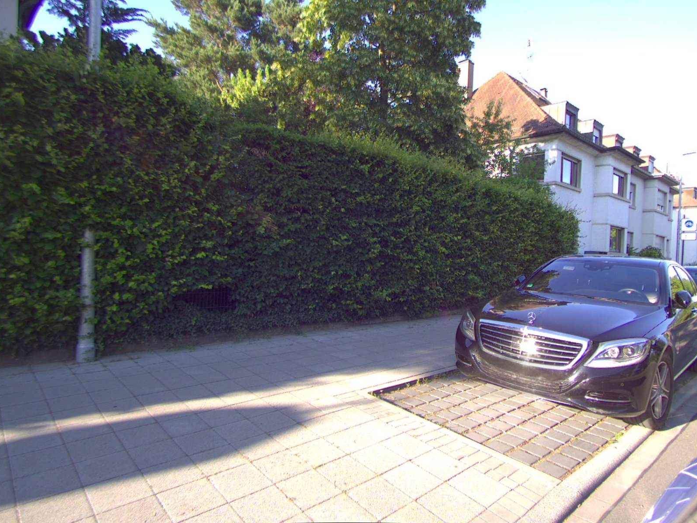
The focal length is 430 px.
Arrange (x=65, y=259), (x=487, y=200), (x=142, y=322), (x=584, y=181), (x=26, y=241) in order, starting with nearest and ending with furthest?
(x=26, y=241) → (x=65, y=259) → (x=142, y=322) → (x=487, y=200) → (x=584, y=181)

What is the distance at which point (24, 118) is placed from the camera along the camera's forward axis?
407cm

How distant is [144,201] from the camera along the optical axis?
497 centimetres

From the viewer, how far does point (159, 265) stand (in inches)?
203

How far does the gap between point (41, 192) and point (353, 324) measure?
4.81m

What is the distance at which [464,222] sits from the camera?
29.6 feet

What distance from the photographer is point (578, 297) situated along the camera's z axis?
490 cm

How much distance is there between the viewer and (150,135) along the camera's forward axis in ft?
16.1

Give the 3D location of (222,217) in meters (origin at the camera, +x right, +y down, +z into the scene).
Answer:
(-1.66, -0.55, 5.66)

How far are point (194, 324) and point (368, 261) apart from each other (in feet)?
9.66

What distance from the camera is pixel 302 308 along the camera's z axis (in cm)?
673

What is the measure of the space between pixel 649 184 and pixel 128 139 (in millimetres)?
33358

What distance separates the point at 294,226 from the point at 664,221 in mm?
32494

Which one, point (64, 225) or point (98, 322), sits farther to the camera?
point (98, 322)

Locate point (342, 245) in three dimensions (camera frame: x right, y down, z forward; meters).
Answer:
(-0.09, -0.25, 6.90)

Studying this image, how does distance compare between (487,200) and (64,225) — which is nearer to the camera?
(64,225)

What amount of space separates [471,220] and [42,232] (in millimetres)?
7474

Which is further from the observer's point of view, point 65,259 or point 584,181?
point 584,181

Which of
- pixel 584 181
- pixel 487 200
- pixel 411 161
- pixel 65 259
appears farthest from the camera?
pixel 584 181

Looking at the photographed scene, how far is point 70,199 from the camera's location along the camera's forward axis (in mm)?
4421

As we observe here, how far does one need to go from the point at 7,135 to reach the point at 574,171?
25.3 meters

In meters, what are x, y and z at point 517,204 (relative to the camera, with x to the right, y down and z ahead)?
(4.14, -1.36, 10.61)

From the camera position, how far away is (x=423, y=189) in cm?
789
